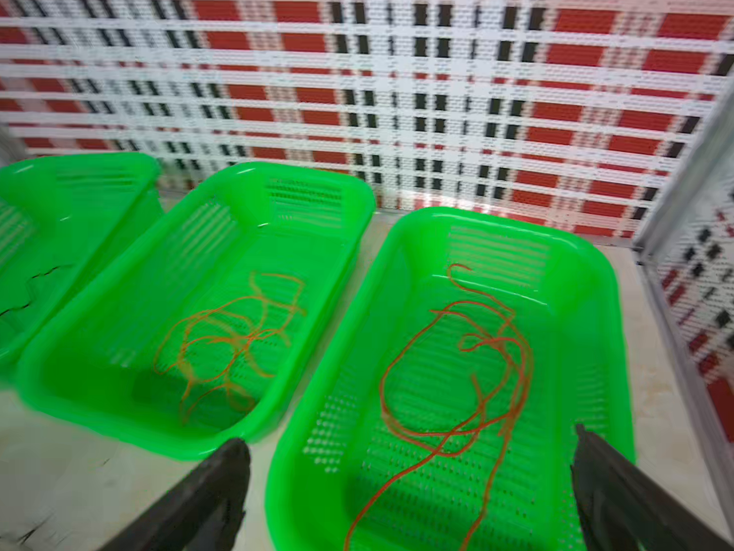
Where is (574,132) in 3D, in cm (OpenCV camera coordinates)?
(30.5, -19.5, 45.0)

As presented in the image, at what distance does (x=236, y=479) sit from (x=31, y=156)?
0.983 metres

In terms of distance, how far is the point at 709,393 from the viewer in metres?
0.374

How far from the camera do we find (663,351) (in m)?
0.382

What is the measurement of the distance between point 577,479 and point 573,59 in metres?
0.483

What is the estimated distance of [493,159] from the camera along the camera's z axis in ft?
1.707

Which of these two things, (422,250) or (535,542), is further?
(422,250)

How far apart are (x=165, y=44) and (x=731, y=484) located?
3.032 feet

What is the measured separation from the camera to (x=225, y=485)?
3.56 inches

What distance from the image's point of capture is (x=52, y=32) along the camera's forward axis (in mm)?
572

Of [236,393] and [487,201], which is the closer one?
[236,393]

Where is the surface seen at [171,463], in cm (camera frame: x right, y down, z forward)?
(-20.1, 18.3, 37.3)

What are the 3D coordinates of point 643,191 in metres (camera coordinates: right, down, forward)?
(0.432, -0.123, 0.466)

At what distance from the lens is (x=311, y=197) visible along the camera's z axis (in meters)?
0.541

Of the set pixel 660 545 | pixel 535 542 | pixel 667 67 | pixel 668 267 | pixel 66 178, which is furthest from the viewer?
pixel 66 178

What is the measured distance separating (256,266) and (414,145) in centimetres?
31.3

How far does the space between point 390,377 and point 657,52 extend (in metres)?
0.485

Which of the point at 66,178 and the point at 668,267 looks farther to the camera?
the point at 66,178

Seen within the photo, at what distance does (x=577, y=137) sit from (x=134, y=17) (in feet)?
2.186

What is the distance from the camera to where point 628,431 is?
0.239 meters

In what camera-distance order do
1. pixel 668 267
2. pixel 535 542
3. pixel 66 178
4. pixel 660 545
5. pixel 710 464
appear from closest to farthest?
pixel 660 545, pixel 535 542, pixel 710 464, pixel 668 267, pixel 66 178

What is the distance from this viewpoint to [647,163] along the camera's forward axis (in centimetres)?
44.2

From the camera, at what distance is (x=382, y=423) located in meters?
0.361
